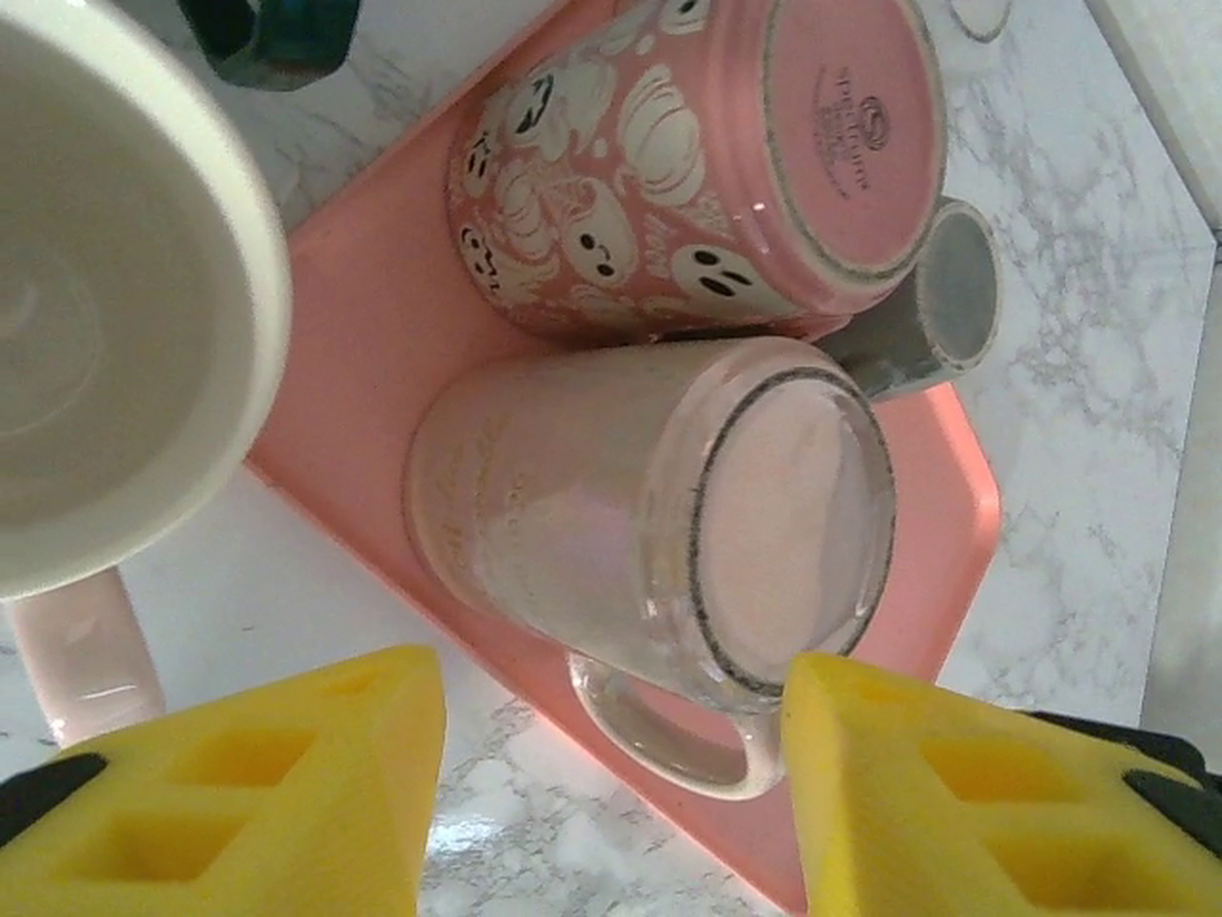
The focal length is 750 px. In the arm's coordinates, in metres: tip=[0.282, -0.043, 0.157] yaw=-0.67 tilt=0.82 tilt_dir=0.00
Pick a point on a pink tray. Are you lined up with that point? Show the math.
Pink tray: pixel (363, 325)
Going straight down, the gripper lands at: (281, 541)
Error right in the picture ≈ 0.021 m
Error up in the picture ≈ 0.062 m
Picture right, in the arm's axes = (cos(yaw), sin(yaw)) = (cos(-0.67), sin(-0.67)) = (0.784, -0.621)
Picture up, in the arm's axes = (-sin(yaw), cos(yaw)) = (0.621, 0.784)
Move = error right × picture right + error up × picture up = 0.021 × (0.784, -0.621) + 0.062 × (0.621, 0.784) = (0.055, 0.036) m
New position = tip + move = (0.282, -0.043) + (0.055, 0.036) = (0.337, -0.007) m
Distance to move = √(0.055² + 0.036²) = 0.066 m
Lined up (within 0.02 m)? 0.066 ≥ 0.02, so no
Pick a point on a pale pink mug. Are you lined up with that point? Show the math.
Pale pink mug: pixel (554, 516)
Going straight down, the gripper lands at: (281, 541)
Error right in the picture ≈ 0.036 m
Error up in the picture ≈ 0.013 m
Picture right, in the arm's axes = (cos(yaw), sin(yaw)) = (cos(-0.67), sin(-0.67)) = (0.784, -0.621)
Picture up, in the arm's axes = (-sin(yaw), cos(yaw)) = (0.621, 0.784)
Move = error right × picture right + error up × picture up = 0.036 × (0.784, -0.621) + 0.013 × (0.621, 0.784) = (0.036, -0.012) m
New position = tip + move = (0.282, -0.043) + (0.036, -0.012) = (0.318, -0.055) m
Distance to move = √(0.036² + (-0.012)²) = 0.038 m
Lined up (within 0.02 m)? 0.038 ≥ 0.02, so no
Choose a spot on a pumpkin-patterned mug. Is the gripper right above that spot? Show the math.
Pumpkin-patterned mug: pixel (650, 153)
Going straight down, the gripper lands at: (281, 541)
Error right in the picture ≈ 0.048 m
Error up in the picture ≈ 0.092 m
Picture right, in the arm's axes = (cos(yaw), sin(yaw)) = (cos(-0.67), sin(-0.67)) = (0.784, -0.621)
Picture up, in the arm's axes = (-sin(yaw), cos(yaw)) = (0.621, 0.784)
Move = error right × picture right + error up × picture up = 0.048 × (0.784, -0.621) + 0.092 × (0.621, 0.784) = (0.095, 0.042) m
New position = tip + move = (0.282, -0.043) + (0.095, 0.042) = (0.377, -0.001) m
Distance to move = √(0.095² + 0.042²) = 0.104 m
Lined up (within 0.02 m)? 0.104 ≥ 0.02, so no
